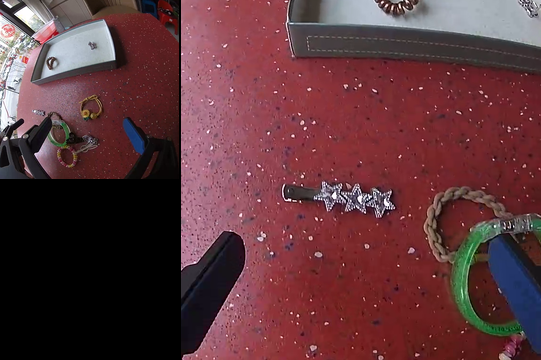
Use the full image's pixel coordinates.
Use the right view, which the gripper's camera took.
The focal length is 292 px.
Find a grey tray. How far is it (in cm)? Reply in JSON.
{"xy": [438, 49], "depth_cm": 19.4}
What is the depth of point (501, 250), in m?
0.098
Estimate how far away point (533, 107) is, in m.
0.204
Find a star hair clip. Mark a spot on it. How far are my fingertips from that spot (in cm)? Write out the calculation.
Where the fingertips would meet: pixel (364, 226), depth ≈ 13.1 cm
Star hair clip: pixel (343, 197), depth ≈ 15.8 cm
Forward = object depth - fingertip depth = 15.8 - 13.1 = 2.7 cm
Right of the fingertips ≈ -1.1 cm
Down from the fingertips ≈ -0.9 cm
Distance = √(forward² + right² + down²) = √(2.7² + (-1.1)² + (-0.9)²) = 3.1 cm
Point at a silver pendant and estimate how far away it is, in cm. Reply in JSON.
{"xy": [529, 3], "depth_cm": 24.7}
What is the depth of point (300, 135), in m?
0.179
